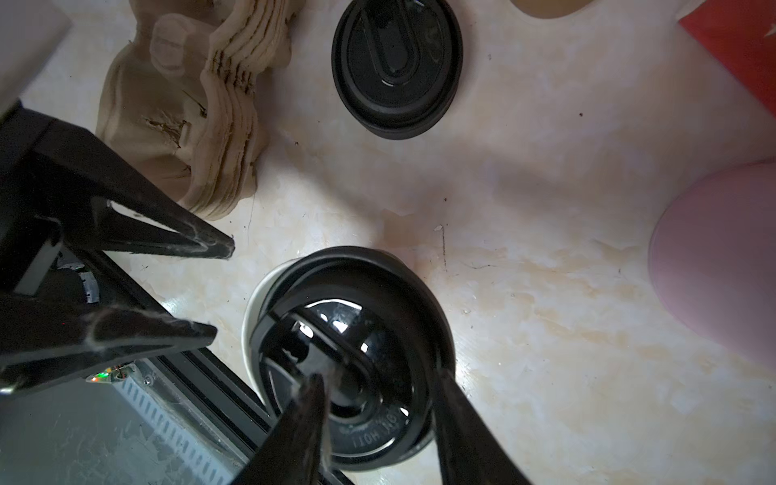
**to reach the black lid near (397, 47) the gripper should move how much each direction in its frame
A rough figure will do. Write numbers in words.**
right by two centimetres; up by eleven centimetres; forward by fourteen centimetres

